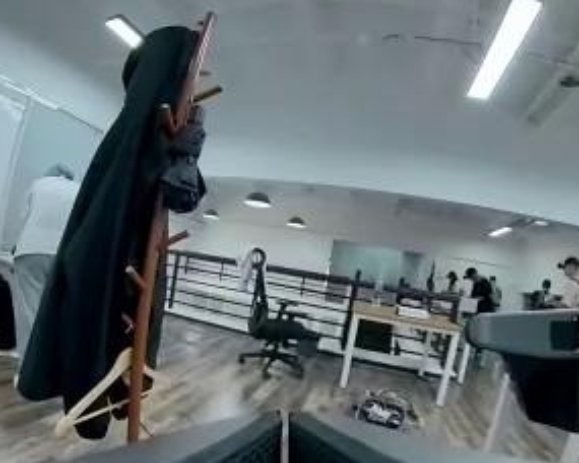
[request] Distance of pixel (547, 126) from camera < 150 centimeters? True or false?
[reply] false
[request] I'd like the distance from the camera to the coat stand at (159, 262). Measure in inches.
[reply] 30.0 inches
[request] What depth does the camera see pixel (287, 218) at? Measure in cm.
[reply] 537.8 centimeters
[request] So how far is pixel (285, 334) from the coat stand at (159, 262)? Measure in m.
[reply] 2.247 meters
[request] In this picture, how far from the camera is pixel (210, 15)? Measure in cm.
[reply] 83.5 centimeters
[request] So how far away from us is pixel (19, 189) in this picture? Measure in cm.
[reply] 275.9 centimeters
